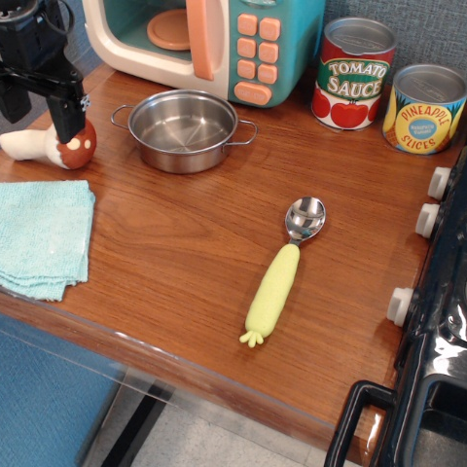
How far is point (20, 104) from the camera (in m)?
0.50
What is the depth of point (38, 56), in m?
0.44
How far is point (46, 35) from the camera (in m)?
0.44
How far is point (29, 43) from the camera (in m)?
0.43
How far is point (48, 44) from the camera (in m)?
0.45
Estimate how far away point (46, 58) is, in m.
0.45
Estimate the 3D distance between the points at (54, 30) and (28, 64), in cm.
3.5
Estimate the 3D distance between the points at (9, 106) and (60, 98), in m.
0.07
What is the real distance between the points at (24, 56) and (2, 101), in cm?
6.7
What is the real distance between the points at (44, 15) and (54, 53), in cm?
3.3
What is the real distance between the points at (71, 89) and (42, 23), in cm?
5.0
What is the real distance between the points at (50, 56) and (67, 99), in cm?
3.6
